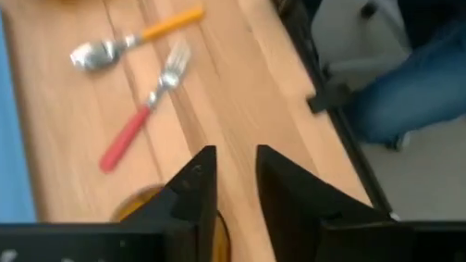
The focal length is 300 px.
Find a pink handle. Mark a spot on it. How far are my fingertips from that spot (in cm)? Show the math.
Where the fingertips would meet: pixel (239, 158), depth ≈ 11.0 cm
Pink handle: pixel (115, 152), depth ≈ 38.1 cm
Forward = object depth - fingertip depth = 38.1 - 11.0 = 27.1 cm
Right of the fingertips ≈ -13.3 cm
Down from the fingertips ≈ 4.0 cm
Distance = sqrt(forward^2 + right^2 + down^2) = sqrt(27.1^2 + (-13.3)^2 + 4.0^2) = 30.5 cm
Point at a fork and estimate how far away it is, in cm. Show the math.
Position in the image: (170, 76)
Opposite edges: (107, 171), (187, 48)
Span in pixels = sqrt((187 - 107)^2 + (171 - 48)^2) = 147 px
Physical span ≈ 19.6 cm
Depth = focal length * physical span / span in pixels = 300 * 19.6 / 147 = 40.0 cm
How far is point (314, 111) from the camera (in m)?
0.39
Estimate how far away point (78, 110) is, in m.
0.40
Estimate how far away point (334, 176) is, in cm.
37.5
